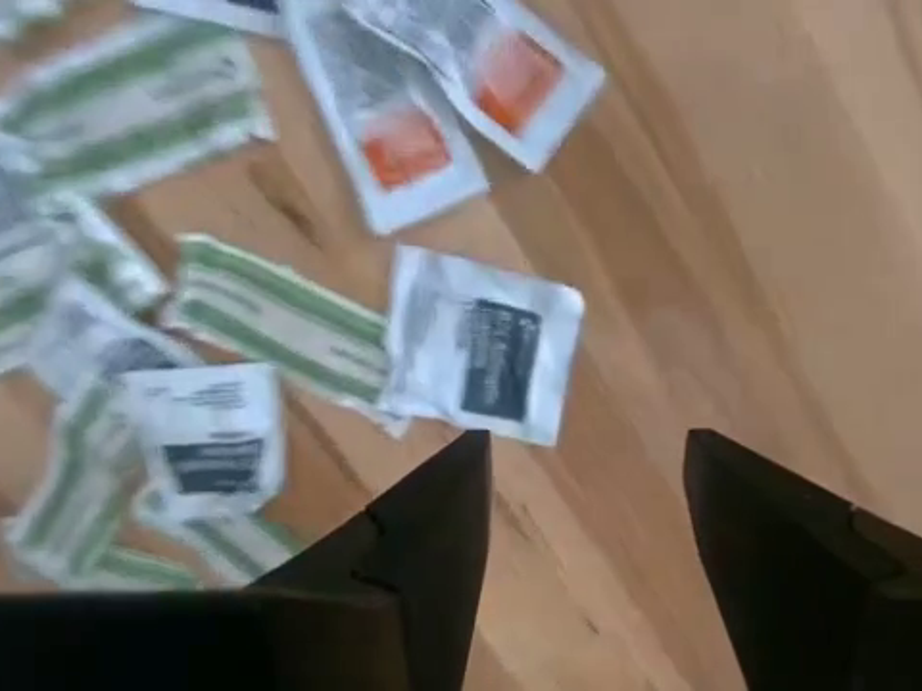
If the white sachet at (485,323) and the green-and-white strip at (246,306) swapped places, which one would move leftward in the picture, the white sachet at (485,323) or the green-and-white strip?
the white sachet
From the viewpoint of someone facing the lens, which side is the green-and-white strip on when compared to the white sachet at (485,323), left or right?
right
